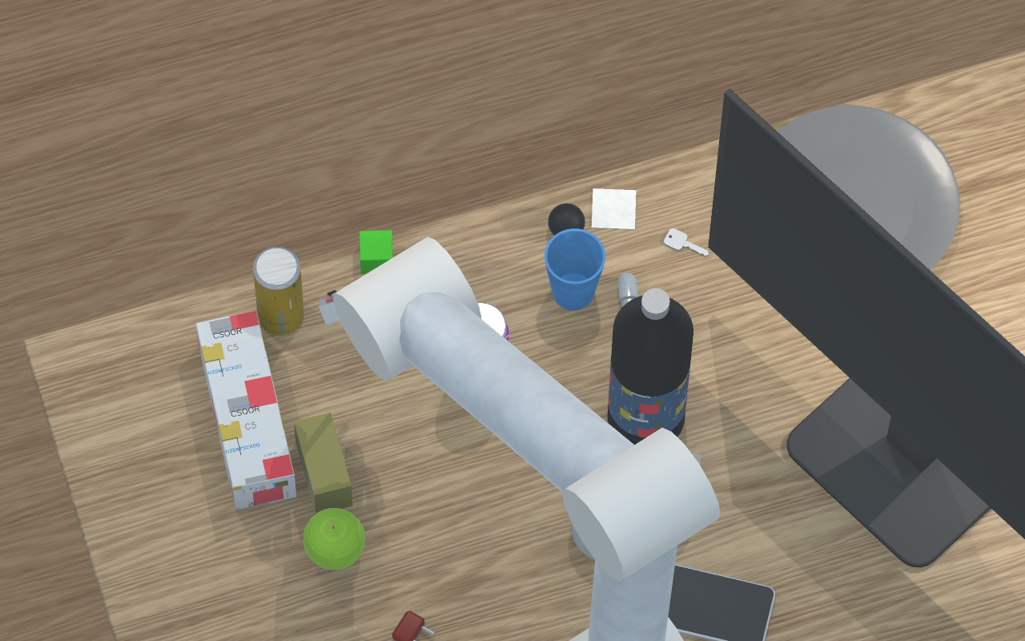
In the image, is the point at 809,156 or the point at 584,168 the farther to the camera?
the point at 584,168

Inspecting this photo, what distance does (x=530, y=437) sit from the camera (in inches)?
187.81

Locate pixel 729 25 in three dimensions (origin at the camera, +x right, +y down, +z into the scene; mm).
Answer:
(288, -392, 6360)

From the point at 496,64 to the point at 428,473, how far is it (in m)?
1.081

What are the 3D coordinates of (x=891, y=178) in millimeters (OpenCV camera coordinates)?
(439, -164, 5536)

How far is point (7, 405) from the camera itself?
6125 mm

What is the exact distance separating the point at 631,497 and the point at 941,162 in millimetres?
1023

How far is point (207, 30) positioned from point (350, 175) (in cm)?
28.8

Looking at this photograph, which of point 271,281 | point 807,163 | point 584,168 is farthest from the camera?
point 584,168

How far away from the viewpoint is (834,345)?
5.289 m

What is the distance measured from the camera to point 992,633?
5309mm

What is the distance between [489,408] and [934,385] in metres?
0.575

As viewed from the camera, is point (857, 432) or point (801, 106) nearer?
point (857, 432)

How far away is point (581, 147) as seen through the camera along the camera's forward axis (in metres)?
6.283

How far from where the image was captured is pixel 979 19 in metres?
6.367

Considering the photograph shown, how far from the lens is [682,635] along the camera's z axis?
530.5 centimetres

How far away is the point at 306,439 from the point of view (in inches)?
210.03

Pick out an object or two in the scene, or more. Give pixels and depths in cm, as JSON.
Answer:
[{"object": "ball", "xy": [565, 218], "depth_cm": 546.9}, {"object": "cup", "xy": [574, 267], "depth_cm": 547.1}]
